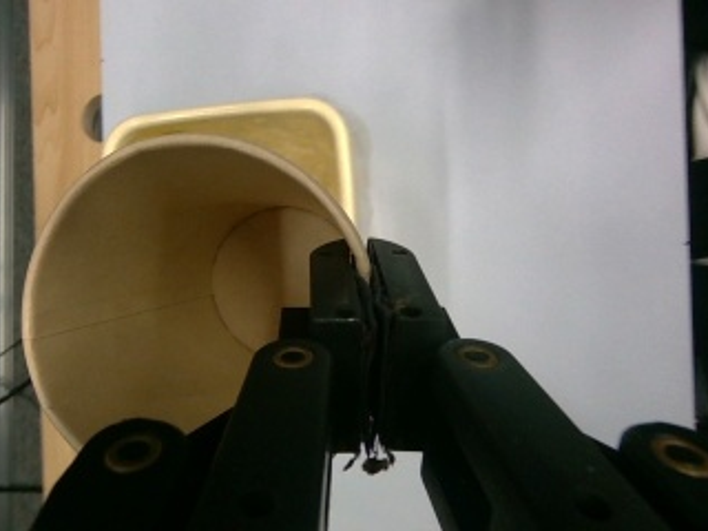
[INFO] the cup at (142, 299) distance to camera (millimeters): 143
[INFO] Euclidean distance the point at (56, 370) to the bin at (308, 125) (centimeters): 23
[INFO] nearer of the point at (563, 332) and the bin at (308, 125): bin at (308, 125)
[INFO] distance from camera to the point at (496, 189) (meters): 0.41
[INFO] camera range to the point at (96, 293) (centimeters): 12
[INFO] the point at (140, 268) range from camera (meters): 0.14
